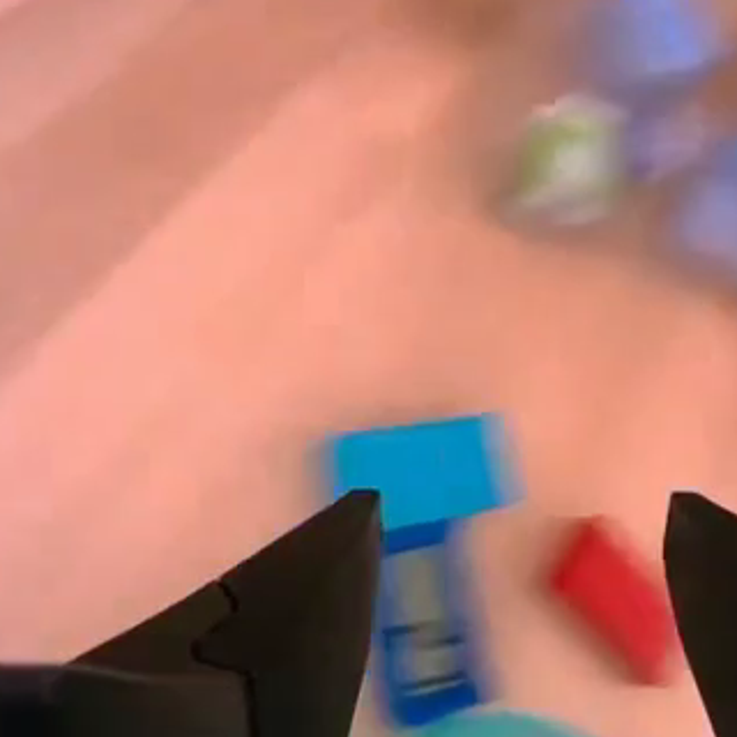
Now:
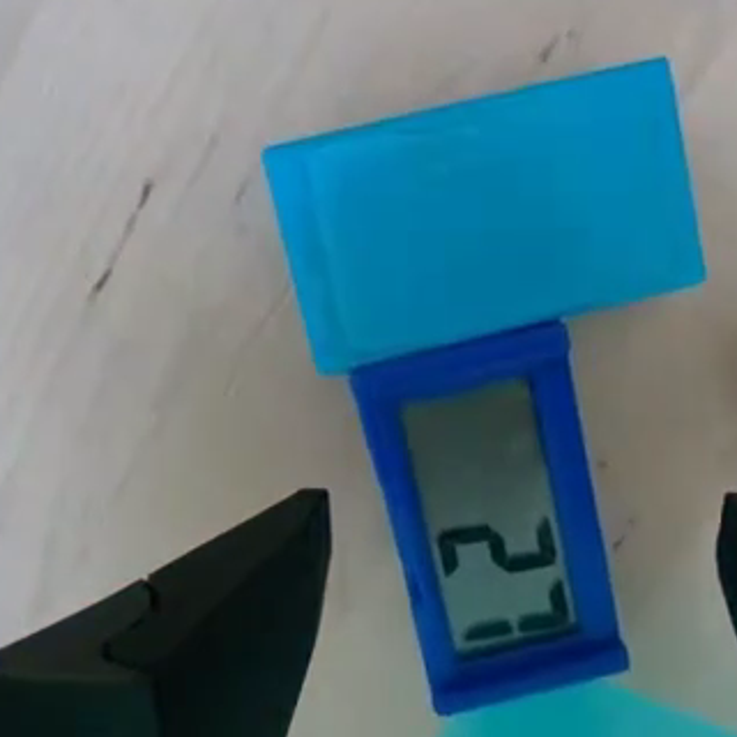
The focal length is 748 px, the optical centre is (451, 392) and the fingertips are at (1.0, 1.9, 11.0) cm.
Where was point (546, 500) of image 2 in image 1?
[441, 611]
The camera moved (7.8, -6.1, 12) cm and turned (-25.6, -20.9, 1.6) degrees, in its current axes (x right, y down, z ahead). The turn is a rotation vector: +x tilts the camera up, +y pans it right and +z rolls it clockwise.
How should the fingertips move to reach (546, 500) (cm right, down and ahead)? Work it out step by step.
Same point in image 1: (441, 611)
Lens distortion: small
Without the rotation = (441, 611) rotated by (25.6, 20.9, -1.6) degrees = (728, 265)
Shift in y = 265 − 500 = -235 px
Pixels from centre = 265 − 392 = -127 px
Depth = (focal length × move down − pixels from centre × move ahead) / shift = (748 × (-6.1) − (-127) × 12) / (-235) = (-4562.8 − (-1524)) / (-235) = -3038.8 / (-235) = 12.9 cm
Right of the camera = (x − centre x) × depth / focal length = (546 − 451) × 12.9 / 748 = 1.6 cm
Down from the camera = (y − centre y) × depth / focal length = (500 − 392) × 12.9 / 748 = 1.9 cm
From the fingertips = (right, down, depth) − fingertips = (1.6, 1.9, 12.9) − (1.0, 1.9, 11.0) = (0.6, 0.0, 1.9) cm
Would the fingertips close on that exact spot? no
